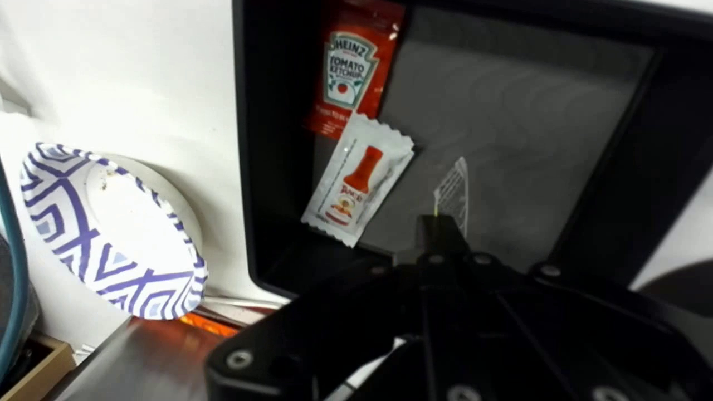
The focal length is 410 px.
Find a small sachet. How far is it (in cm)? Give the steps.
Location: (453, 195)
Edges: (435, 197), (467, 197)
Size in the image = 467 - 435 = 32 px
Physical size: about 1.6 cm
Distance = focal length * physical size / size in the image = 410 * 1.6 / 32 = 20.5 cm
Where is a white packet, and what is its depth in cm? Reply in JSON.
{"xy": [356, 181], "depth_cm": 21.9}
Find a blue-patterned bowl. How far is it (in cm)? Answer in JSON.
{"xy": [114, 231], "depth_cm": 33.2}
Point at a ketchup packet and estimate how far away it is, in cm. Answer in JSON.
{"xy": [348, 73], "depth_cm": 19.0}
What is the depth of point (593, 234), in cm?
18.7
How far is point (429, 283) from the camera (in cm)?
11.2
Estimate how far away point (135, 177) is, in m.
0.24
